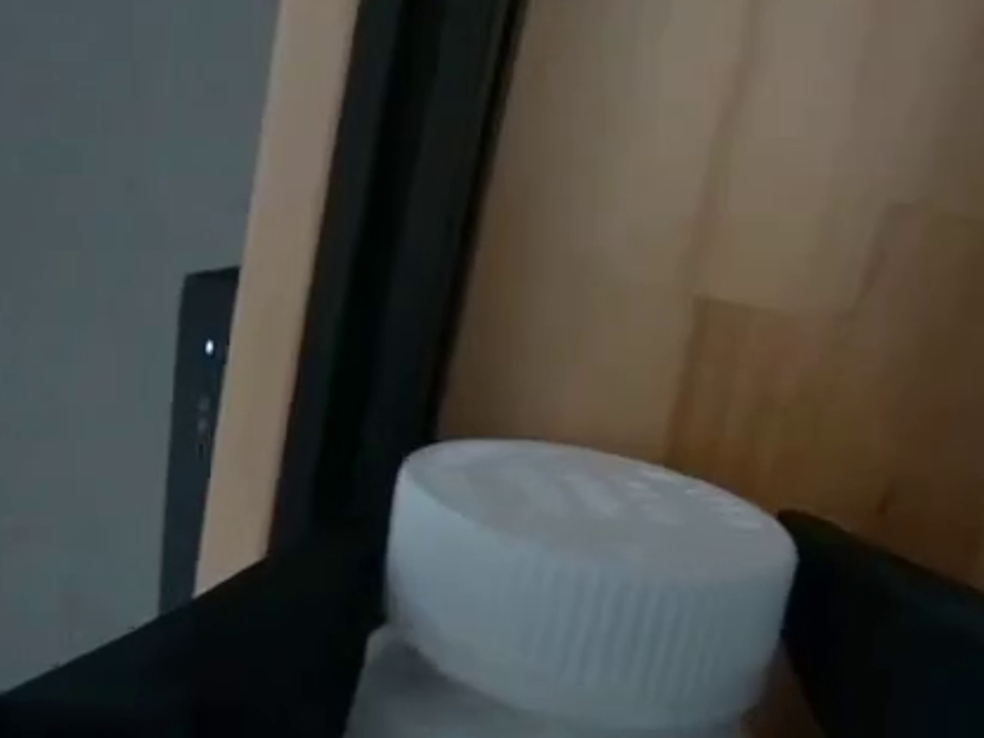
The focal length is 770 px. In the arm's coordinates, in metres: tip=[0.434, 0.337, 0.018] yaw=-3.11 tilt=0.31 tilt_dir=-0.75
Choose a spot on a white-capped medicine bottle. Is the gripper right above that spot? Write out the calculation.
White-capped medicine bottle: at (590, 575)
Where the gripper would land: (589, 552)
Offset right in the picture ~ 0.005 m
Offset up in the picture ~ 0.010 m (as if seen from straight overhead; perspective puts the point's pixel below the landing spot)
Picture right, in the arm's axes = (cos(yaw), sin(yaw)) = (cos(-3.11), sin(-3.11)) = (-1.000, -0.032)
Picture up, in the arm's axes = (-sin(yaw), cos(yaw)) = (0.032, -1.000)
Move = offset right * picture right + offset up * picture up = 0.005 * (-1.000, -0.032) + 0.010 * (0.032, -1.000) = (-0.005, -0.010) m
Target = tip + move = (0.434, 0.337) + (-0.005, -0.010) = (0.429, 0.327) m
Distance to move = sqrt((-0.005)**2 + (-0.010)**2) = 0.011 m
Lined up (within 0.02 m)? 0.011 < 0.02, so yes
